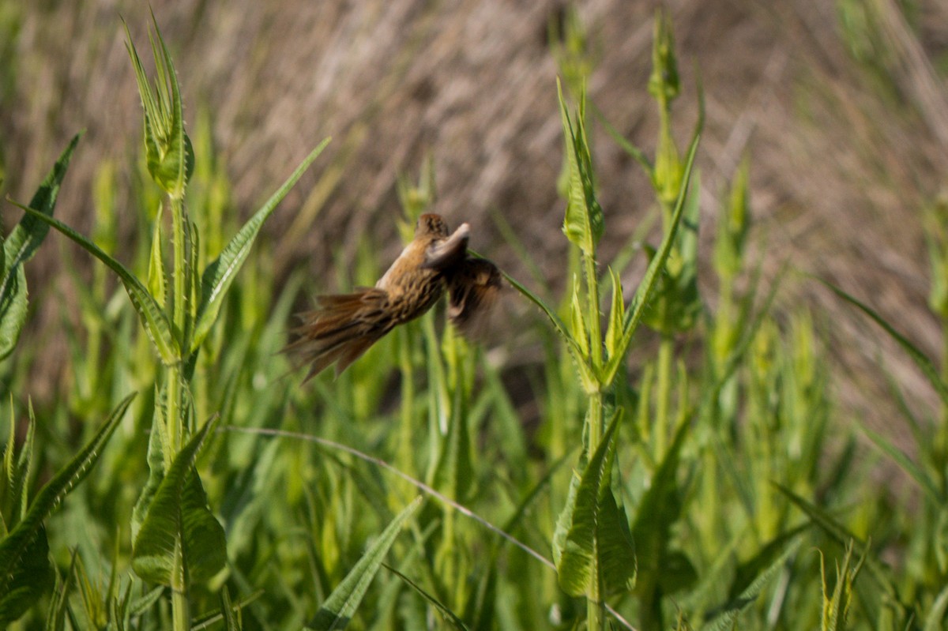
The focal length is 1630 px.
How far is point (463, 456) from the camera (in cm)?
97.2
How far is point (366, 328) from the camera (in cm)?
69.4
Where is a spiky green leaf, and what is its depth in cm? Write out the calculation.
Pixel: (652, 269)
Edge pixels: (607, 384), (701, 119)
Span in pixels = √((701 − 607)² + (384 − 119)²) = 281 px
Physical span ≈ 12.5 cm
Distance from the camera = focal length × physical span ÷ span in pixels = 1630 × 12.5 ÷ 281 = 72.5 cm
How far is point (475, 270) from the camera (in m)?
0.718
